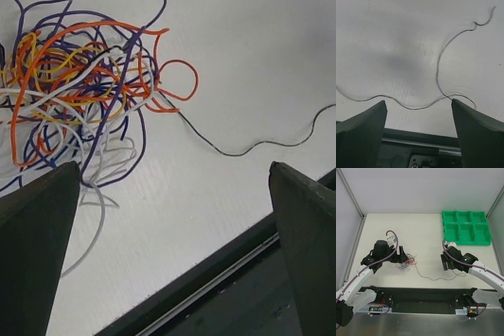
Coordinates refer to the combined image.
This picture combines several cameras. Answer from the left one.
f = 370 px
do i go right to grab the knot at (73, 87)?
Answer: No
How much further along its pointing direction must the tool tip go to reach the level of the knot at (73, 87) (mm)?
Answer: About 96mm
